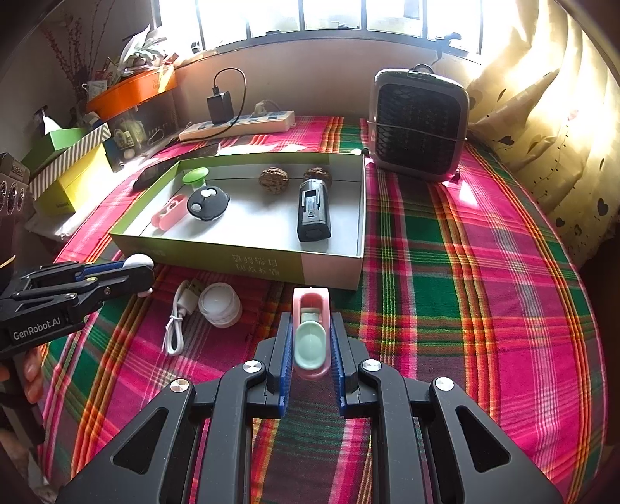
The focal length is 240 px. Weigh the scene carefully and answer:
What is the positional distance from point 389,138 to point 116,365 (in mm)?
351

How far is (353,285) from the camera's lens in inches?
6.35

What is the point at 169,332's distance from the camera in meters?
0.139

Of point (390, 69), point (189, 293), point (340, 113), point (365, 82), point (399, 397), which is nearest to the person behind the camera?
point (399, 397)

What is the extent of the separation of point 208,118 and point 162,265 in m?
0.571

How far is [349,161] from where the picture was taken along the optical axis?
238mm

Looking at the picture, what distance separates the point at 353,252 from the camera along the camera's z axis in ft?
0.617

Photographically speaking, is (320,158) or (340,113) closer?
(320,158)

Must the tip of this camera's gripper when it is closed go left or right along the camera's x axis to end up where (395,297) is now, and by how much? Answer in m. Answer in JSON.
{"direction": "right", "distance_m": 0.061}

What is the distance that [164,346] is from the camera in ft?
0.473

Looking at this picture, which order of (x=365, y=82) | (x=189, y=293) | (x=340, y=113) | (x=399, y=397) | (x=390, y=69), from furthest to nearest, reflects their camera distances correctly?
(x=340, y=113) → (x=365, y=82) → (x=390, y=69) → (x=189, y=293) → (x=399, y=397)

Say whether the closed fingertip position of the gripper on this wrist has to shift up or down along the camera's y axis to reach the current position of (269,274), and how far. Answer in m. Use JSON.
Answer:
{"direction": "up", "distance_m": 0.026}

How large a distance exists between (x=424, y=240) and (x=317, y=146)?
9.19 inches

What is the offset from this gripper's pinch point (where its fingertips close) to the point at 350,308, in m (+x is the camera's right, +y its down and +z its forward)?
(0.028, -0.003, 0.029)

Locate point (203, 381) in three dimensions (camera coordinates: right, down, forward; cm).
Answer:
(-6.7, 7.7, 12.8)

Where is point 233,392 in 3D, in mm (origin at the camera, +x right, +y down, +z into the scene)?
(-24, 42, 64)

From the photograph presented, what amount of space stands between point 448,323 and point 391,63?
1.749ft

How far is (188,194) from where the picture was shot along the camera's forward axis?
0.271 metres

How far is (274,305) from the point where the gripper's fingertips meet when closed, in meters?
0.043

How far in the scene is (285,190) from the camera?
25.0 centimetres

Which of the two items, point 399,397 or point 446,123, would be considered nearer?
point 399,397

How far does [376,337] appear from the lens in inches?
5.64

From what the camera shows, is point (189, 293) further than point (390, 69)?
No

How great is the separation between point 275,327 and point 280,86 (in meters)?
0.567

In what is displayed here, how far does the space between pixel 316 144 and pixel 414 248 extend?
0.246 meters

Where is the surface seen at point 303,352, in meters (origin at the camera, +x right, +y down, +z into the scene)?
(-0.002, 0.041, 0.101)

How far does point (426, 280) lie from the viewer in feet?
0.551
